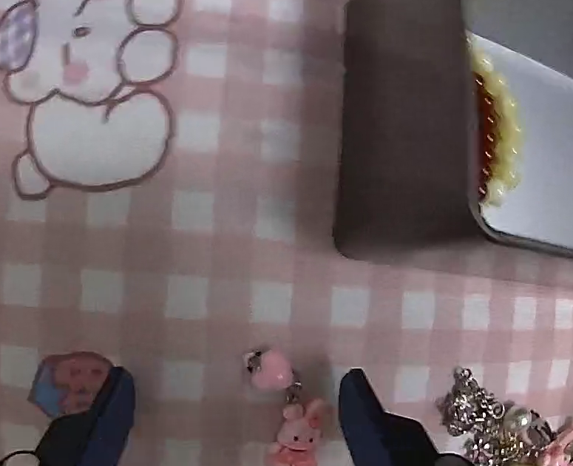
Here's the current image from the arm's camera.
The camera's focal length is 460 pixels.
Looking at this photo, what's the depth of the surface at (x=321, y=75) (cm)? 14.0cm
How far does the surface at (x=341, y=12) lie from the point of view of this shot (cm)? 14.4cm
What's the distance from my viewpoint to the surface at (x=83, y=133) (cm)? 12.0cm
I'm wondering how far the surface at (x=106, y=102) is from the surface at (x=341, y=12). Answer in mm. 84mm
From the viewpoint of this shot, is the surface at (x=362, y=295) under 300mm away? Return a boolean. True
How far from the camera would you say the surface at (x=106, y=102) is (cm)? 12.3cm
